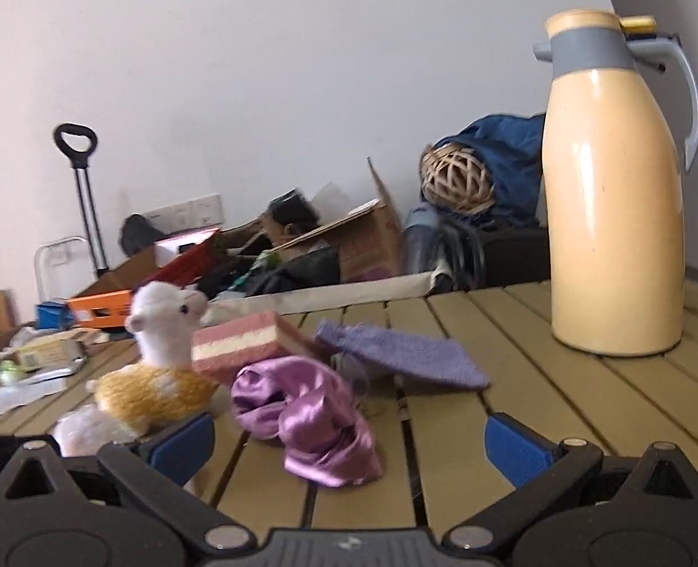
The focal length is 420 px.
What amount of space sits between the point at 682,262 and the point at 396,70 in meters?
1.010

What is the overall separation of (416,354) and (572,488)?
270 mm

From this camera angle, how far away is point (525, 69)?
1.065 metres

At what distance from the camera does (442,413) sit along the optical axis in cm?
28.1

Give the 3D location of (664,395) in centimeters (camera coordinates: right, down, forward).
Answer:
(22.9, 7.6, 22.8)

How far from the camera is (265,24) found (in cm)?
106.7

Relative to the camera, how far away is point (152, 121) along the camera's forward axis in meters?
1.127

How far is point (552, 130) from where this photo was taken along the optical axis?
325 mm

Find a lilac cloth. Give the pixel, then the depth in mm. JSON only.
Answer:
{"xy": [401, 356], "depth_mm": 323}

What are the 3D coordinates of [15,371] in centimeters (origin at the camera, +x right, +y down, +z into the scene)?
(-55.0, 13.0, 50.8)

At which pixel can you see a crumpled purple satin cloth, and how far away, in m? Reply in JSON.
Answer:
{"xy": [309, 421], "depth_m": 0.201}

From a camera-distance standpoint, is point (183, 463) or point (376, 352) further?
point (376, 352)

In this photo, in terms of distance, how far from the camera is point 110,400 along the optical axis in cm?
28.7

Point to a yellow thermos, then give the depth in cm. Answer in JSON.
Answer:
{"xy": [616, 195], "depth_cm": 28.0}

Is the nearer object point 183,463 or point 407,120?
point 183,463

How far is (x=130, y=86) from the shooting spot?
43.45 inches

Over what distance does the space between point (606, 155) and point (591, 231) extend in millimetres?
66

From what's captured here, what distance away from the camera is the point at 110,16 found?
1046 mm

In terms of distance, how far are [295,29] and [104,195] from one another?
0.790m

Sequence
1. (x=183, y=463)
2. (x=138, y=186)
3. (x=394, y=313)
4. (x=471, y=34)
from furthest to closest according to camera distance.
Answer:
(x=138, y=186), (x=471, y=34), (x=394, y=313), (x=183, y=463)
